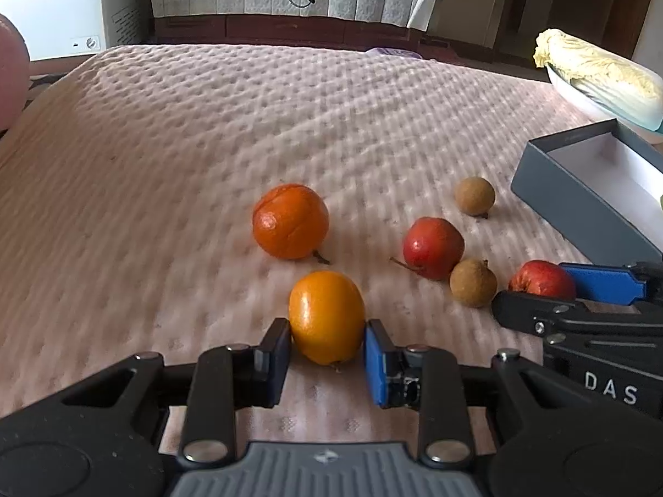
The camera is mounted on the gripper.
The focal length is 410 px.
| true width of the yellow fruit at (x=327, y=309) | 3 cm. |
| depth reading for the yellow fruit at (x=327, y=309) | 15 cm. |
